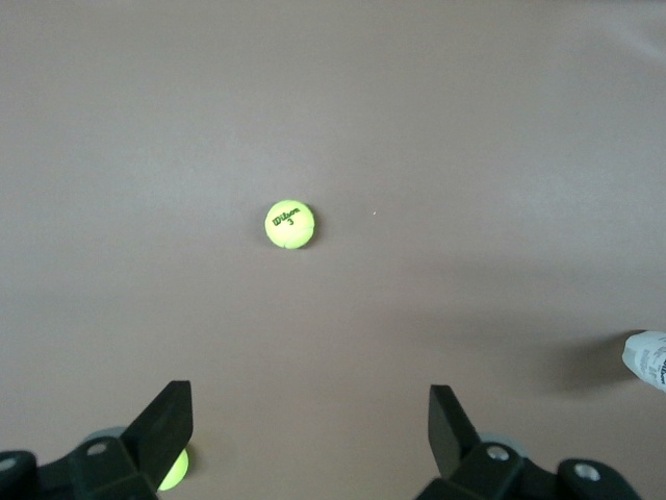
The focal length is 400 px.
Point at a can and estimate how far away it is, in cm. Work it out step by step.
Position in the image: (646, 358)
Opposite edges: (643, 331), (643, 381)
Span in the image = 381 - 331 = 50 px
Real span ≈ 7.3 cm
Depth = focal length · real span / span in the image = 400 · 7.3 / 50 = 58.4 cm
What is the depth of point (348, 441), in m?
0.634
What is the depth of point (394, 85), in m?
0.585
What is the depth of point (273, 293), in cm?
61.9
